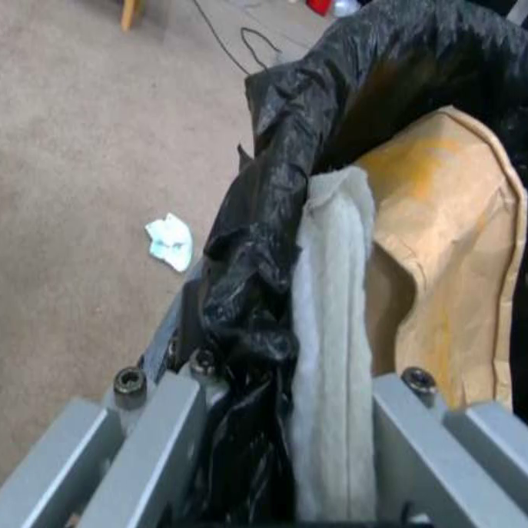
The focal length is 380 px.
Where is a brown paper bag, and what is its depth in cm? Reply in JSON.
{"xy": [447, 189], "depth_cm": 13.3}
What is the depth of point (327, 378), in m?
0.09
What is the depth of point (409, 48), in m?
0.14
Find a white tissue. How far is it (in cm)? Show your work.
Pixel: (171, 235)
Edge pixels: (147, 225), (191, 252)
Apparent span = sqrt((191 - 147)**2 + (252 - 225)**2) = 52 px
Real span ~ 10.9 cm
Distance from the camera = focal length * real span / apparent span = 380 * 10.9 / 52 = 79.7 cm
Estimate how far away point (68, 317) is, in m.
0.64
